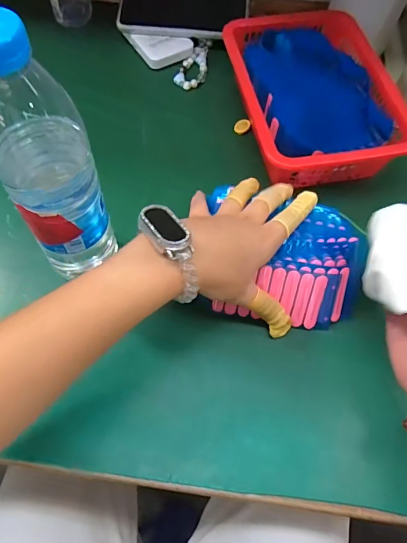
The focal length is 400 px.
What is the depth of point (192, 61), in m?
0.509
